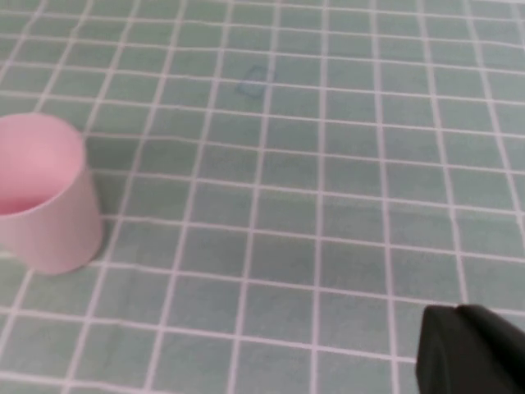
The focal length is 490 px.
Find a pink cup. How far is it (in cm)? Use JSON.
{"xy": [50, 217], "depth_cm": 27.4}
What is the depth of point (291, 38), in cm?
48.7
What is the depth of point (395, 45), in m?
0.485
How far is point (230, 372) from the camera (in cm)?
30.0
